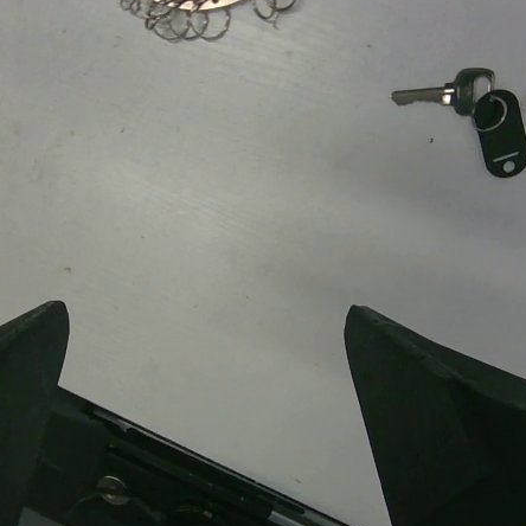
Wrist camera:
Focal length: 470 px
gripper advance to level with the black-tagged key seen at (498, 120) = 13.6 centimetres
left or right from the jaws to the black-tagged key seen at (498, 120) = Right
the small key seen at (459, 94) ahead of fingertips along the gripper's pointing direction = 15.0 centimetres
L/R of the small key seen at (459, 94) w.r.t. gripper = Right
